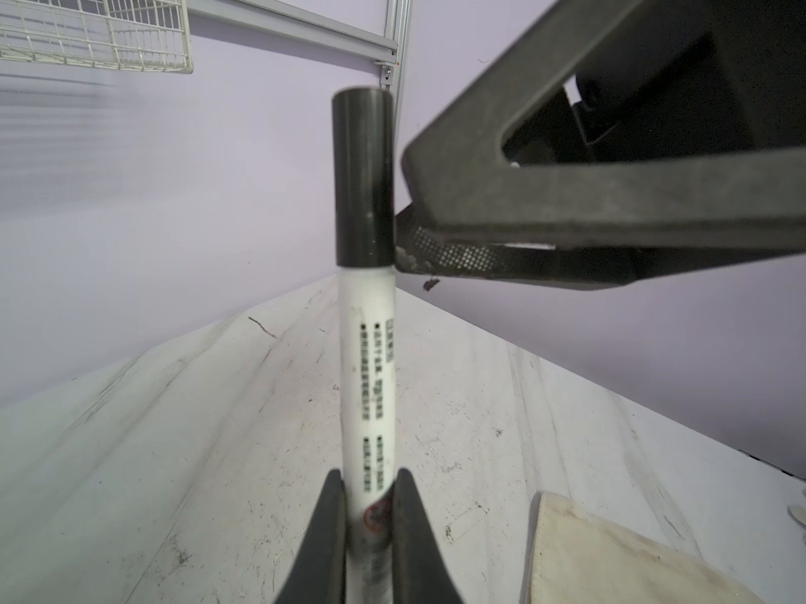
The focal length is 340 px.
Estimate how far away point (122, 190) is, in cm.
37.3
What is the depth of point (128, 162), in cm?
36.9
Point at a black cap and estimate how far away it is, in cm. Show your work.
Location: (361, 105)
Edge pixels: (335, 178), (392, 177)
Size in pixels = sqrt((392 - 335)**2 + (178 - 177)**2) = 57 px
Real size ~ 1.2 cm
Depth = focal length * real size / size in pixels = 340 * 1.2 / 57 = 7.2 cm
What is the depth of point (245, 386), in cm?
41.4
